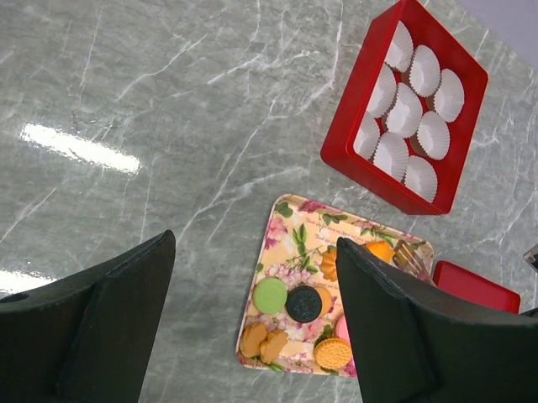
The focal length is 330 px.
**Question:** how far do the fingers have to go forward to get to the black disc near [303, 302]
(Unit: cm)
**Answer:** Close to 8.3cm.

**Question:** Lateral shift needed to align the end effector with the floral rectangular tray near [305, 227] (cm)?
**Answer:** That's 5.3cm to the right.

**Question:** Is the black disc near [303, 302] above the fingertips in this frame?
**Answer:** No.

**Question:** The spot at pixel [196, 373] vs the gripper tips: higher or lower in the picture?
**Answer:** The spot at pixel [196, 373] is lower in the picture.

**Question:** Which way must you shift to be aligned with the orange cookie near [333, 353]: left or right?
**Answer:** I'd say right.

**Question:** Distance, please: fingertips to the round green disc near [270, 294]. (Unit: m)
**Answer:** My estimate: 0.267m.

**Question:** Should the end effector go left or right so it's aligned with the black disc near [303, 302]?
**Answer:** Hmm, right.

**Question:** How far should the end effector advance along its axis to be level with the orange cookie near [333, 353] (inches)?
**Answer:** About 1.5in along the axis.

